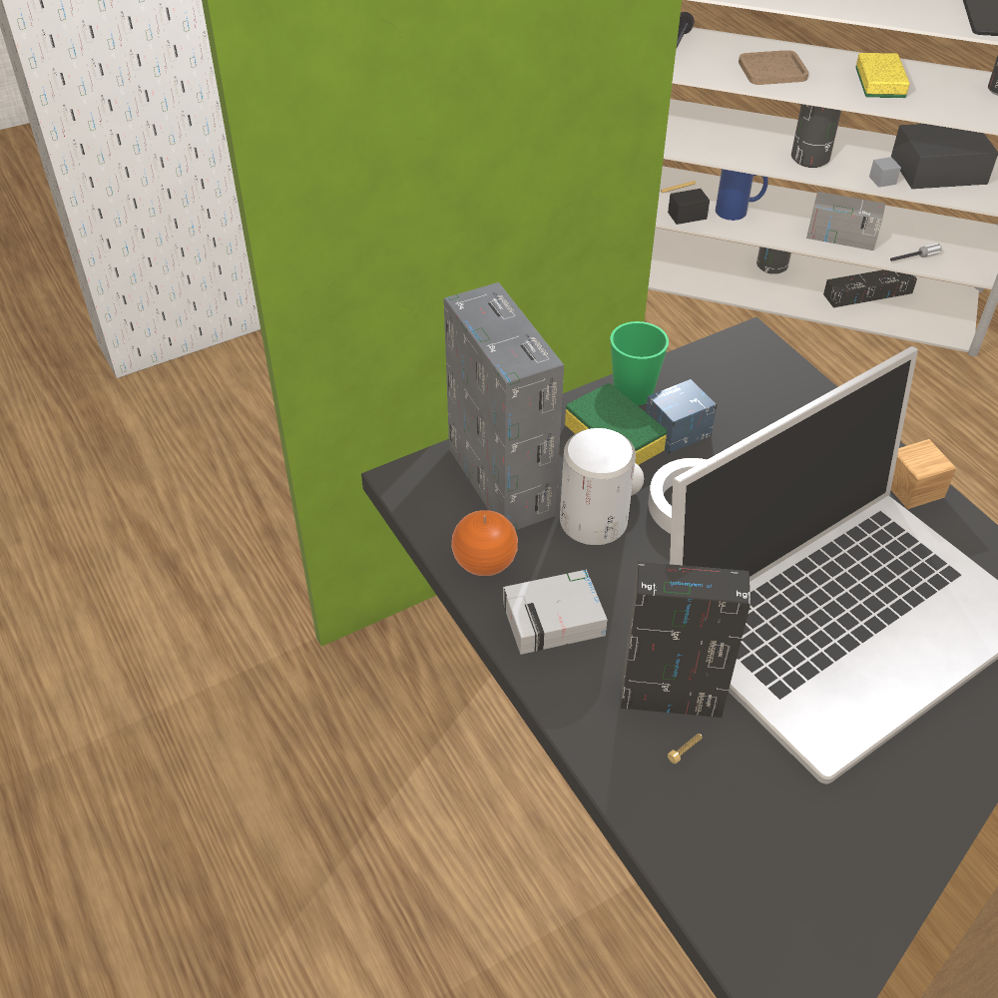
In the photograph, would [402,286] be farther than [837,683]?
Yes

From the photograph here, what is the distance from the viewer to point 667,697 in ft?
3.696

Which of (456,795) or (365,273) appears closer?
(365,273)

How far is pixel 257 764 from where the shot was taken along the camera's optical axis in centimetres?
180.1

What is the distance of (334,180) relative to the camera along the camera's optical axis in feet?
4.534

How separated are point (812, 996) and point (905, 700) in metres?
0.306

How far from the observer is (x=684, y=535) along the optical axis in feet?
3.676

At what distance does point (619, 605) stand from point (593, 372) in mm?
690

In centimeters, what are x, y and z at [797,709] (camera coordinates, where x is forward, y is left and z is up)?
(113.5, -28.3, -19.9)

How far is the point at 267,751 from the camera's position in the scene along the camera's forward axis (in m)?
1.816

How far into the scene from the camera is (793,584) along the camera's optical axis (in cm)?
123.9

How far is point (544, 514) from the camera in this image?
4.287 ft

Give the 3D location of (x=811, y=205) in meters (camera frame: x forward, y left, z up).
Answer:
(2.532, -0.660, 0.620)

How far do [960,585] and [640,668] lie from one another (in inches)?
14.98

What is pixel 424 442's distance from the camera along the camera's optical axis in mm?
1757

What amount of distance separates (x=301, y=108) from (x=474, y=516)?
1.589ft

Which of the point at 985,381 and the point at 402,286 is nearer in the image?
the point at 402,286
